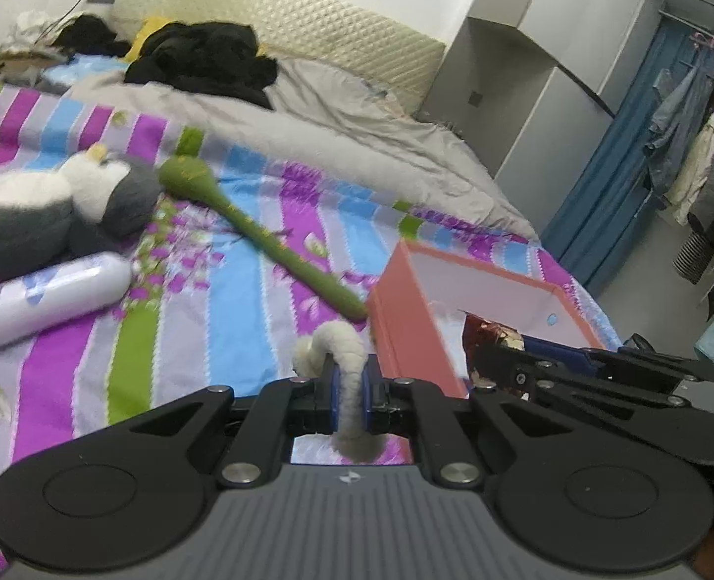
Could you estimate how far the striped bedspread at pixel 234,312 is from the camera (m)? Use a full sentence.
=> From where the picture was taken, the striped bedspread at pixel 234,312 is about 0.45m away.
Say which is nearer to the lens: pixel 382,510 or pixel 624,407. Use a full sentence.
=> Of pixel 382,510 and pixel 624,407, the camera is closer to pixel 382,510.
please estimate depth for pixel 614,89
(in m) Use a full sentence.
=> Relative to the camera, pixel 614,89 sits at a depth of 1.72m.
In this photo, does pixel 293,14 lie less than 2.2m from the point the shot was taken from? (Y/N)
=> Y.
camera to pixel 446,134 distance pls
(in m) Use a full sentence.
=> The z-distance from the camera to pixel 446,134 is 1.36m.
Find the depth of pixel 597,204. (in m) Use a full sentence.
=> Along the camera's viewing axis, pixel 597,204 is 2.12m out.
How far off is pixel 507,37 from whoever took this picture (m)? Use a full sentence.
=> The distance between the lens and pixel 507,37 is 1.65m.
